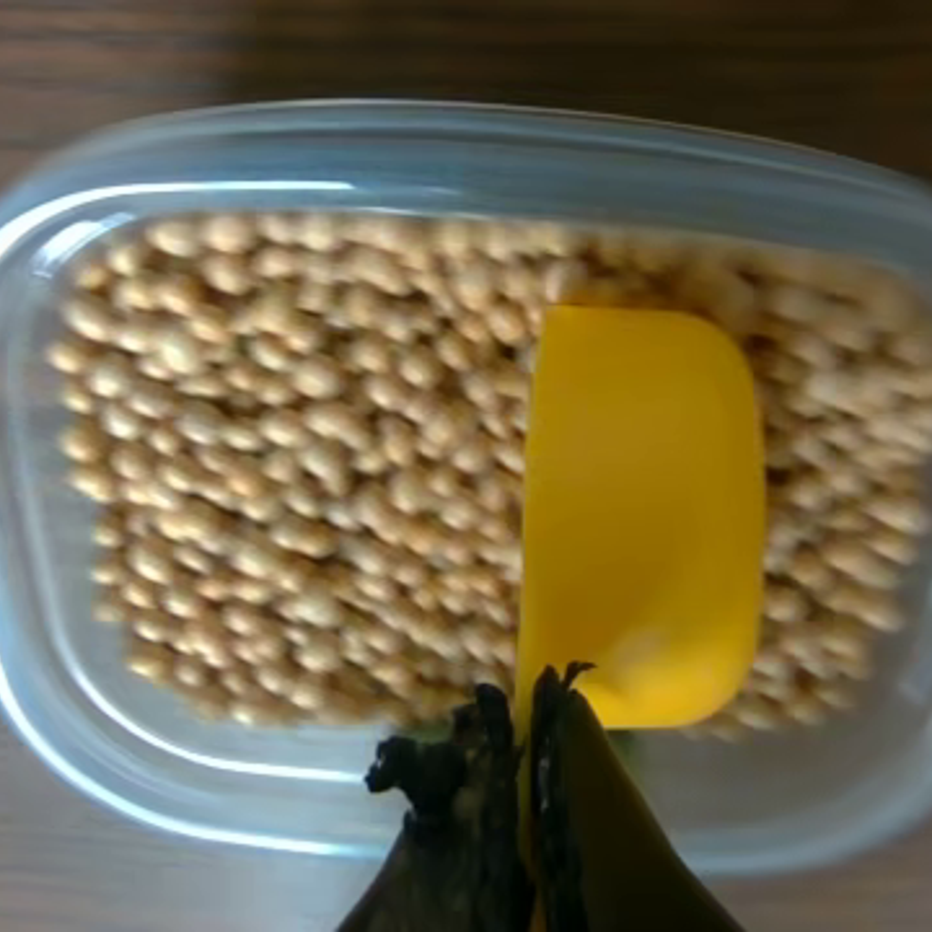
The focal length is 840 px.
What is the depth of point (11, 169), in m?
0.168
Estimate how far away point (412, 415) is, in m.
0.133
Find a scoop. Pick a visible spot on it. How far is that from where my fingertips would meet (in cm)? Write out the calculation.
Where the fingertips would meet: at (495, 770), depth ≈ 9.5 cm
Scoop: at (645, 436), depth ≈ 11.6 cm
Forward = object depth - fingertip depth = 11.6 - 9.5 = 2.1 cm
Right of the fingertips ≈ 2.1 cm
Down from the fingertips ≈ -3.8 cm
Straight-line distance = sqrt(forward^2 + right^2 + down^2) = sqrt(2.1^2 + 2.1^2 + (-3.8)^2) = 4.8 cm
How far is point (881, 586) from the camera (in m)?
0.140
